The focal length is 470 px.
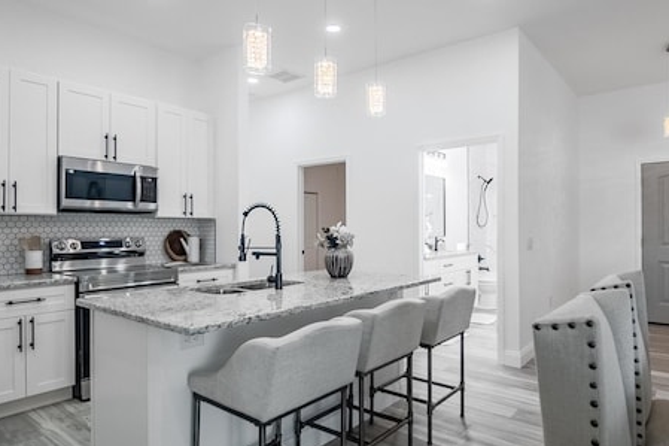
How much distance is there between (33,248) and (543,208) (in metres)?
4.61

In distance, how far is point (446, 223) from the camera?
272 inches

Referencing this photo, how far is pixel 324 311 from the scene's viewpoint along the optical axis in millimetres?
2716

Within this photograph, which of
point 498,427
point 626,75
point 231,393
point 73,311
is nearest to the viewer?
point 231,393

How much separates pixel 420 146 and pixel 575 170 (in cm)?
263

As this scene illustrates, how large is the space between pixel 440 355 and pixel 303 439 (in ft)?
7.30

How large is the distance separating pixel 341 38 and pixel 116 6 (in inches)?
75.8

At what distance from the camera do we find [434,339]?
2719 mm

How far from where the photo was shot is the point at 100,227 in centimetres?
422

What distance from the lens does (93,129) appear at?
12.9 ft

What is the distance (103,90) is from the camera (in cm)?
400

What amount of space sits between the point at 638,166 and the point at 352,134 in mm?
3646

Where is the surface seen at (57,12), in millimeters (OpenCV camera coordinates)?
(-2310, -1758, 3990)

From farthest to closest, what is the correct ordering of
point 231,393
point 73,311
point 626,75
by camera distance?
1. point 626,75
2. point 73,311
3. point 231,393

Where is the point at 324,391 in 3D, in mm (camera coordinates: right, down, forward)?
(-40, 699, 1947)

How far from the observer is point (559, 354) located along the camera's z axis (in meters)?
1.10

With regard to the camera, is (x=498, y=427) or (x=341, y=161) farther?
(x=341, y=161)

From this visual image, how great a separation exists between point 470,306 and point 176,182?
2981mm

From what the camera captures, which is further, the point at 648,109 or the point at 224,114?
the point at 648,109

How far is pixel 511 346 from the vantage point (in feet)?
13.6

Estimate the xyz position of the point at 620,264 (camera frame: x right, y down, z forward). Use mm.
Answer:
(3686, 535, 5887)

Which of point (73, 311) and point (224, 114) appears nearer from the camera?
point (73, 311)

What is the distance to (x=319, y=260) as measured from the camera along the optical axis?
713 cm
